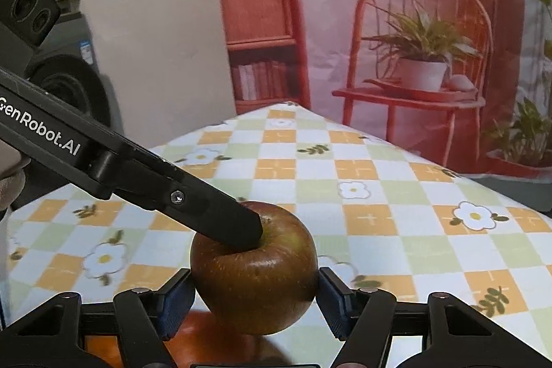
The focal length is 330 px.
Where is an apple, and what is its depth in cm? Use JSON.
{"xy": [261, 290], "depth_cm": 12.3}
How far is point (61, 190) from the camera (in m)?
0.48
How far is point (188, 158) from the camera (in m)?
0.51
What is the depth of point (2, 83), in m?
0.08
